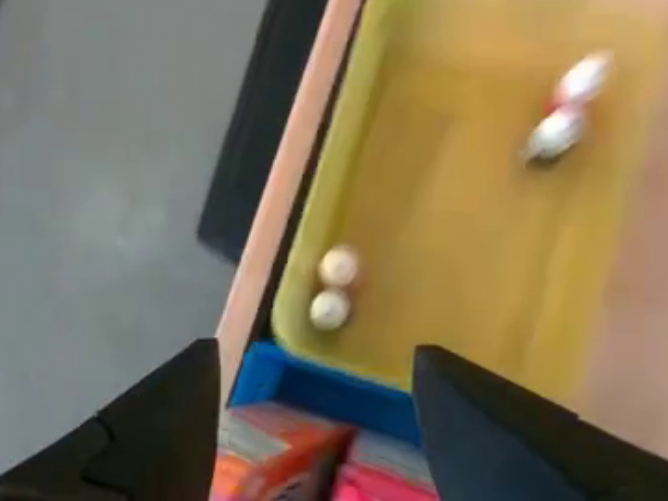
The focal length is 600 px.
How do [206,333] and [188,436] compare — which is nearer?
[188,436]

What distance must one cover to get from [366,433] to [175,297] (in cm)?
96.5

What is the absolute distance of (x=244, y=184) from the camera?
0.689 meters

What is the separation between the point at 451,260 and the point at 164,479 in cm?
27.0

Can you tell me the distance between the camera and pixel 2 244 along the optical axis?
49.43 inches

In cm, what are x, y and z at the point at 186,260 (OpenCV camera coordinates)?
(-29.9, 2.1, 118.7)

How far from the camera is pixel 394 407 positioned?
0.955 ft

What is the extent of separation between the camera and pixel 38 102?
4.245ft

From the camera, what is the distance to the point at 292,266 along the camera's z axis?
291 millimetres

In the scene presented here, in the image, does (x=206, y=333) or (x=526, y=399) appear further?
(x=206, y=333)

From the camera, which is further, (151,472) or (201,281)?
(201,281)

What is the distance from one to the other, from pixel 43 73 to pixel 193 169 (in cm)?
45.3

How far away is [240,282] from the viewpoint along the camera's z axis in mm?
336

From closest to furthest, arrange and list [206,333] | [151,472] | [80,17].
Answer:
[151,472] → [206,333] → [80,17]

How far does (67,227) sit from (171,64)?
0.415m

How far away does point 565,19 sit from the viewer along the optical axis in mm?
338

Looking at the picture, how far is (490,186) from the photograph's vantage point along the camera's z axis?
0.328m

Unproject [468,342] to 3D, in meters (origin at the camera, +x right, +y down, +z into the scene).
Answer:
(0.068, 0.047, 0.317)

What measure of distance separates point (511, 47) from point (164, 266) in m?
0.969

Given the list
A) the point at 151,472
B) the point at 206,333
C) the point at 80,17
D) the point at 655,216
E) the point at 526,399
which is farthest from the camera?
the point at 80,17

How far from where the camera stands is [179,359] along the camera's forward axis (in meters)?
0.095

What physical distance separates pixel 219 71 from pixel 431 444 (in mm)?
1234

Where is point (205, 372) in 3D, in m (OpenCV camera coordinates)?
(-0.020, 0.019, 0.090)
